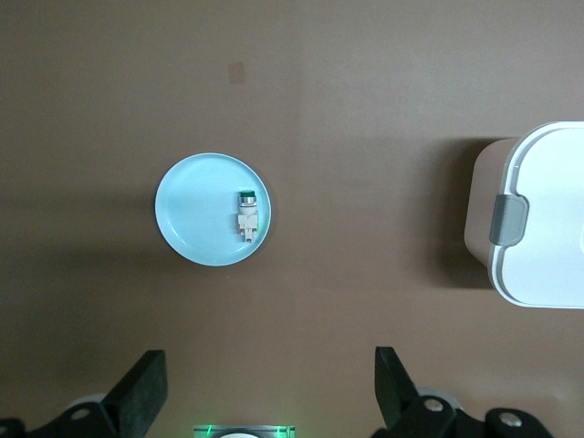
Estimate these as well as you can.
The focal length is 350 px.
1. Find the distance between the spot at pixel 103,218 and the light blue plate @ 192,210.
Looks like 15.1 cm.
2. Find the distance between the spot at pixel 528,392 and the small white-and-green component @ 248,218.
Looks like 62.9 cm.
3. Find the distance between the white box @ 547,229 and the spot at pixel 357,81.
Looks like 33.1 cm.
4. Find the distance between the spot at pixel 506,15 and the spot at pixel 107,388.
Looks like 92.3 cm.
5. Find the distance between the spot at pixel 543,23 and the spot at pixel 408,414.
Looks like 64.1 cm.
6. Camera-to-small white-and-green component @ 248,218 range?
That's 55.1 cm.
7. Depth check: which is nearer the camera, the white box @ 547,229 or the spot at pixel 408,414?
Pretty sure it's the spot at pixel 408,414.
